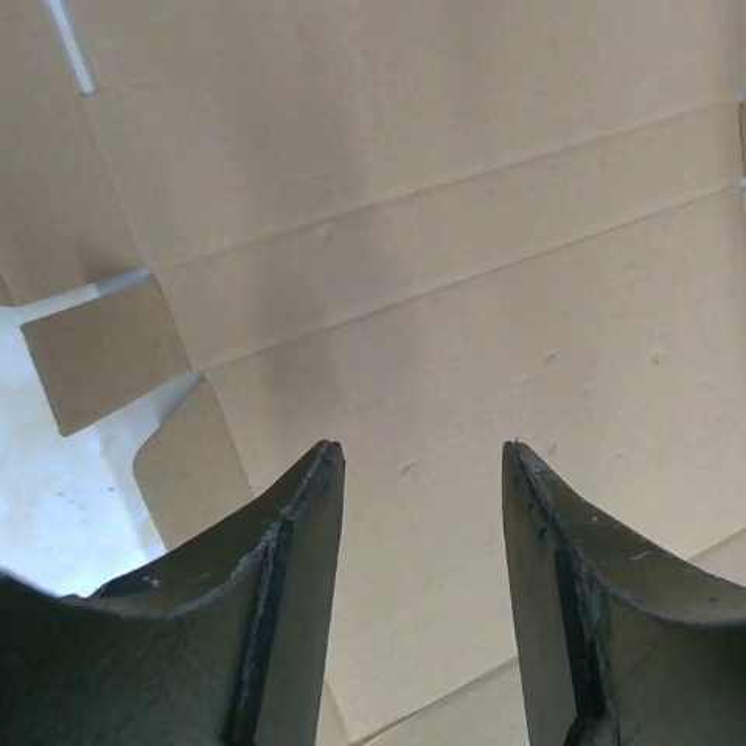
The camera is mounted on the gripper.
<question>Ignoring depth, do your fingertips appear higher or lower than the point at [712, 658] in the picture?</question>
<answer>higher</answer>
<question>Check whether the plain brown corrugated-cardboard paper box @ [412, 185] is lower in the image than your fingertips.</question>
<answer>no</answer>
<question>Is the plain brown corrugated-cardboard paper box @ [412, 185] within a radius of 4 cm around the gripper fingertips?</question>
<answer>no</answer>
